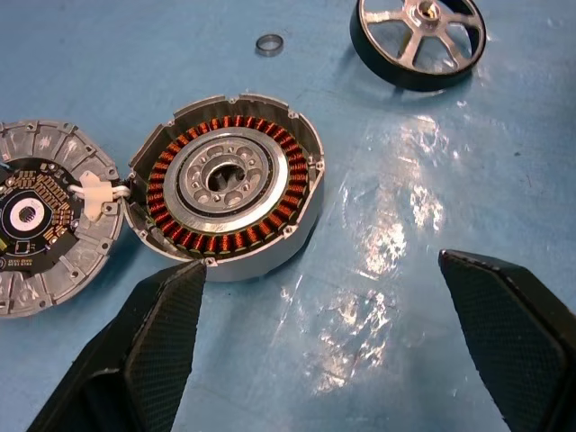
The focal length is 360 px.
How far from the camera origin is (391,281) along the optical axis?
0.160 m

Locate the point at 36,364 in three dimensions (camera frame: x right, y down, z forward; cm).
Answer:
(-10.9, 6.4, 15.3)

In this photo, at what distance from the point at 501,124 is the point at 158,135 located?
7.38 inches

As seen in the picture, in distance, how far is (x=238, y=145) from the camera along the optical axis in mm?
177

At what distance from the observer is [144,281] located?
3.20 inches

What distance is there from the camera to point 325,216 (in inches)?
7.04

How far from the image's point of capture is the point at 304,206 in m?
0.155

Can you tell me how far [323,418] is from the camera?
135mm

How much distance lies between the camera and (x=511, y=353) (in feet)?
0.235

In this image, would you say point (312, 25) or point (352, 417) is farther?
point (312, 25)

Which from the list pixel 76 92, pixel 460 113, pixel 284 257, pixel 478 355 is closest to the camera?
pixel 478 355

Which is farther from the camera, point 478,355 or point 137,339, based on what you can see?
point 478,355

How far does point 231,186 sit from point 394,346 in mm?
104

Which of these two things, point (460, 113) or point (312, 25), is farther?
point (312, 25)

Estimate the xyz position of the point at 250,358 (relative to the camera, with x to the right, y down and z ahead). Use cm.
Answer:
(-1.6, 6.0, 14.9)

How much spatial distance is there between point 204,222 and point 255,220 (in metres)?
0.023

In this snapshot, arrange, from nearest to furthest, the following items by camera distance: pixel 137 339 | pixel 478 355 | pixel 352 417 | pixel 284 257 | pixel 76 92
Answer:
pixel 137 339 → pixel 478 355 → pixel 352 417 → pixel 284 257 → pixel 76 92

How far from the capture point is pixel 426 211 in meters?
0.175

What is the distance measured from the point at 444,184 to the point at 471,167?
0.018 metres

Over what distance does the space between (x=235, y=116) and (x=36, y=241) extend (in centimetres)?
11.1

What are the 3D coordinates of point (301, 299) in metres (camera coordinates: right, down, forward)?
(0.006, 0.037, 0.159)

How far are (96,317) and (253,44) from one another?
7.85 inches

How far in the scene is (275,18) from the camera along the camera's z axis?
261 millimetres
